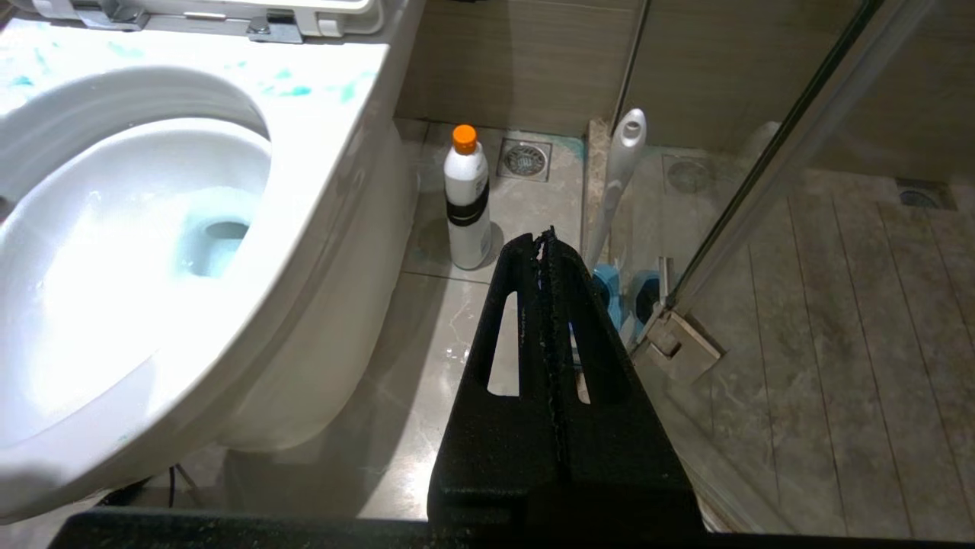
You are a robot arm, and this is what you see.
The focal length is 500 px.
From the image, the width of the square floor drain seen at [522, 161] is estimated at 4.0 inches.
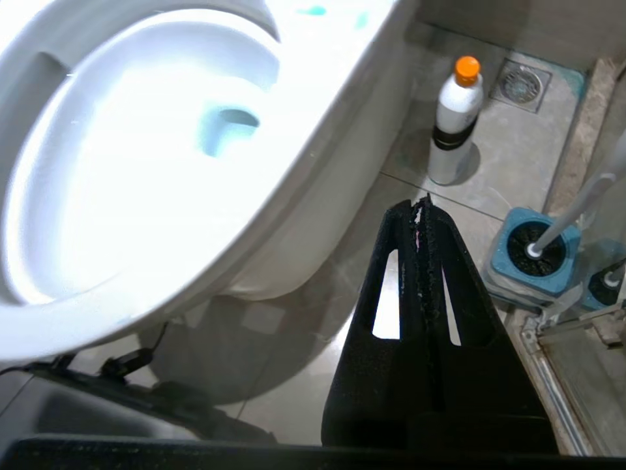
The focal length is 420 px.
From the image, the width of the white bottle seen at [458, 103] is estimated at 2.4 inches.
